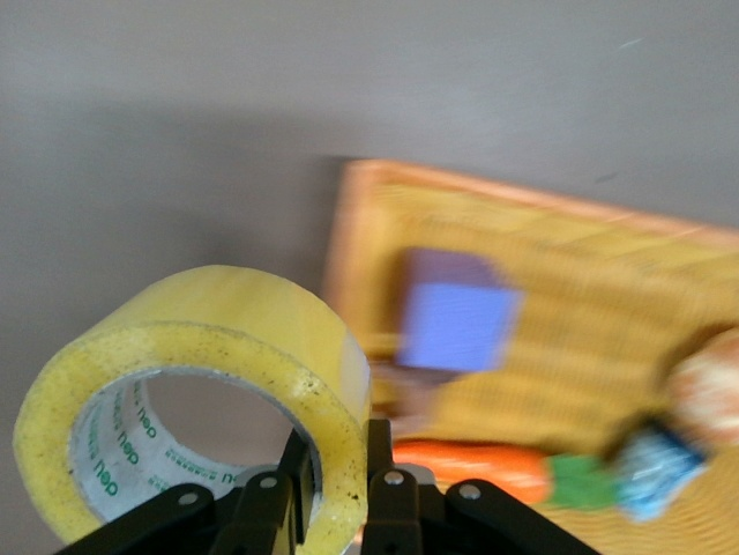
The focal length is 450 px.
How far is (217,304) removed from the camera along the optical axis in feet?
0.43

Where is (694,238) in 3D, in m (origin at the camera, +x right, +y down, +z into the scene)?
(0.196, -0.025, 0.270)

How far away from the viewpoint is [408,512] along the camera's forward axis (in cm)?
10.0

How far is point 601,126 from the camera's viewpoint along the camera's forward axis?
12.24 inches

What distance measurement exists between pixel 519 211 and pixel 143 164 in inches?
10.14

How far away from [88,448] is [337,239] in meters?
0.22

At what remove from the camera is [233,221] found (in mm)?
325

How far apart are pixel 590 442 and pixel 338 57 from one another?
0.37 metres

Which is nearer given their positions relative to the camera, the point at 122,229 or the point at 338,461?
the point at 338,461

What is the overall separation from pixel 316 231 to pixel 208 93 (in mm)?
119

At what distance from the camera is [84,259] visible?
0.33 m

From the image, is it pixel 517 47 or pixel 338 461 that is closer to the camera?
pixel 338 461

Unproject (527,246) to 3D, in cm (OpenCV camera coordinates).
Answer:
(11.6, -2.4, 33.3)

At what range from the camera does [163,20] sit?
0.29m

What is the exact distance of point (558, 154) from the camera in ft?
1.04

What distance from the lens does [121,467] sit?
0.16 m

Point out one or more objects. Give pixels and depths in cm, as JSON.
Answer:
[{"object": "blue packet", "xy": [658, 461], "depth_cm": 35.4}]
